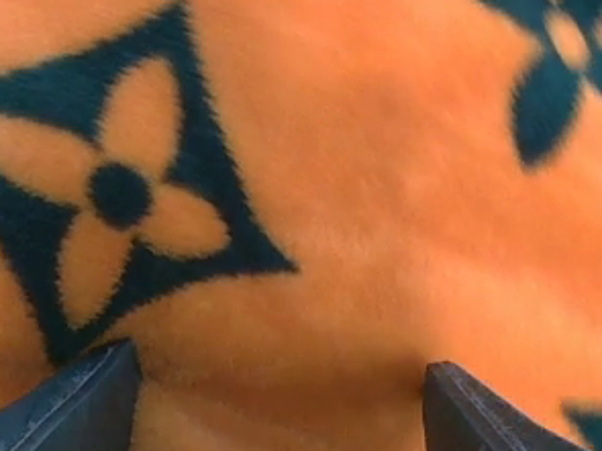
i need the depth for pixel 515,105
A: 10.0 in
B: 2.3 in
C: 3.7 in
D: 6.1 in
D
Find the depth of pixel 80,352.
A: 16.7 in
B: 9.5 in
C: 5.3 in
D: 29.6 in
C
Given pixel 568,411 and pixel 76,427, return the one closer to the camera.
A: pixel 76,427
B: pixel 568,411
A
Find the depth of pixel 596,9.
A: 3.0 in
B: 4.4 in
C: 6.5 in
C
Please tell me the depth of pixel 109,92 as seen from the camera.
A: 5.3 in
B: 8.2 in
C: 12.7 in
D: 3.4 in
A
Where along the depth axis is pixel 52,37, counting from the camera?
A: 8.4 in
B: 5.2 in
B
